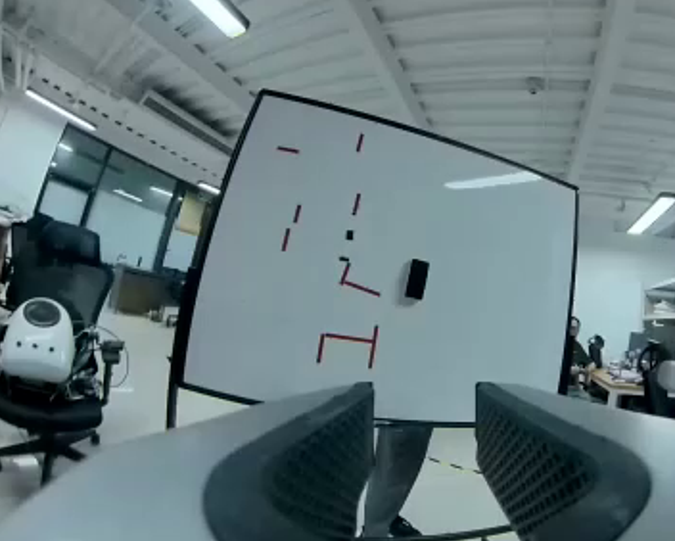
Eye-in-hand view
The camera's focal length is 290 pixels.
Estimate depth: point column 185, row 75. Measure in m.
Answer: ~2.701 metres.
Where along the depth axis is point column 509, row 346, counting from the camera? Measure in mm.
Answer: ~793 millimetres.
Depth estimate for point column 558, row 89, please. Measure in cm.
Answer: ~150.5 centimetres.
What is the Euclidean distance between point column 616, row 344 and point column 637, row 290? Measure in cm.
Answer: ~86.8 centimetres.
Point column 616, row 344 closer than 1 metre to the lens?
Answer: Nope.
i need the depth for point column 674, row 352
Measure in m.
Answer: ~1.434 metres.
